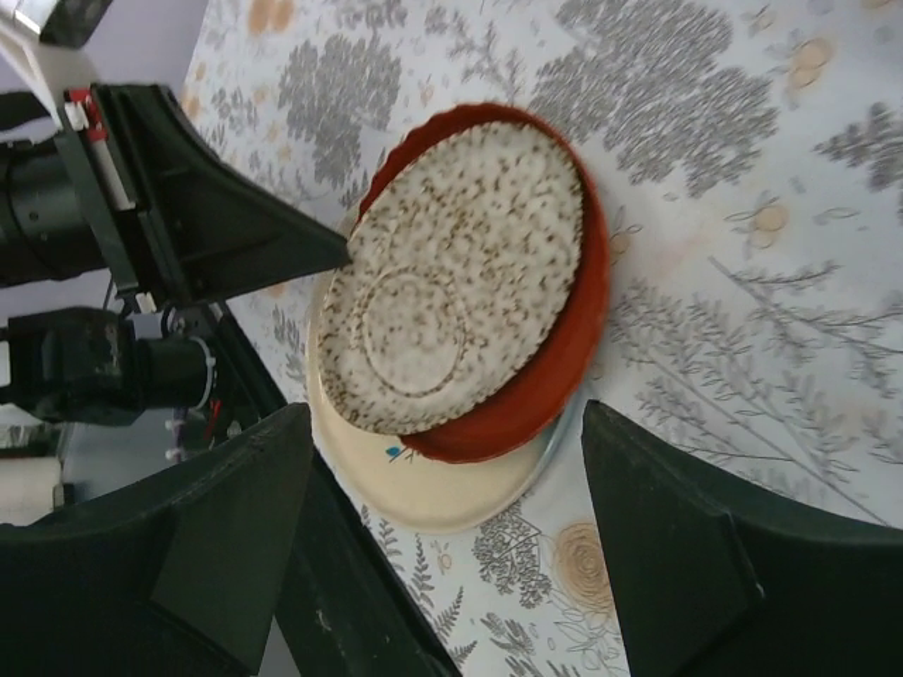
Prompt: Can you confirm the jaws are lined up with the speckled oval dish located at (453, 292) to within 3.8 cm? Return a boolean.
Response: False

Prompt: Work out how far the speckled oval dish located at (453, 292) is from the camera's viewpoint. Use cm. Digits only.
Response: 26.7

